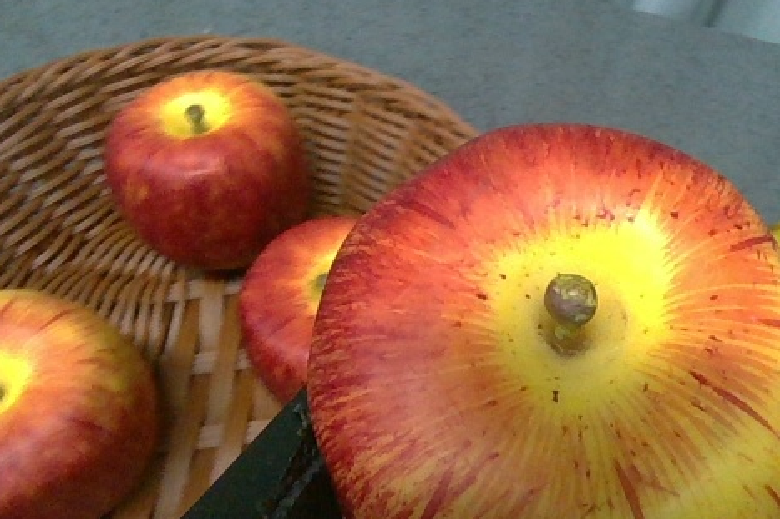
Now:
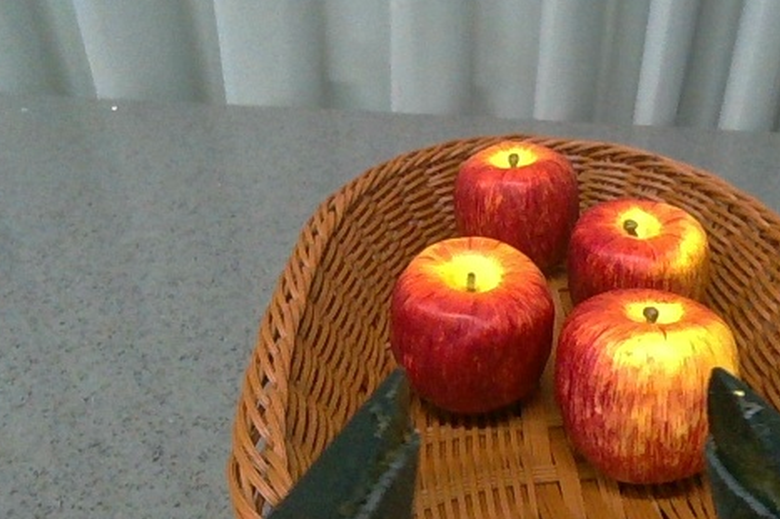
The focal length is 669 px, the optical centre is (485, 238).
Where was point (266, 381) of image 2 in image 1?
out of view
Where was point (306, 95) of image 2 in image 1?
out of view
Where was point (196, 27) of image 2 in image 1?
out of view
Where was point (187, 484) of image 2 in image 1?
out of view
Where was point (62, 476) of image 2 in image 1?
out of view
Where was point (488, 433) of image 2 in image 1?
out of view
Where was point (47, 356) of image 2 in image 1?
out of view
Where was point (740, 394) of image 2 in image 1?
on the gripper
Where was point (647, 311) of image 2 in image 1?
hidden
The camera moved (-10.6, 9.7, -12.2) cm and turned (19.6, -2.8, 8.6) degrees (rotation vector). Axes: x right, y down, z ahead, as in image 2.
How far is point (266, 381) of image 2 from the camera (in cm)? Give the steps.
In image 1: out of view, so can't triangulate
Depth by eye ≈ 23.3 cm
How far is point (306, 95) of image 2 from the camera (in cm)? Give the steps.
In image 1: out of view, so can't triangulate
Depth by eye ≈ 67.6 cm
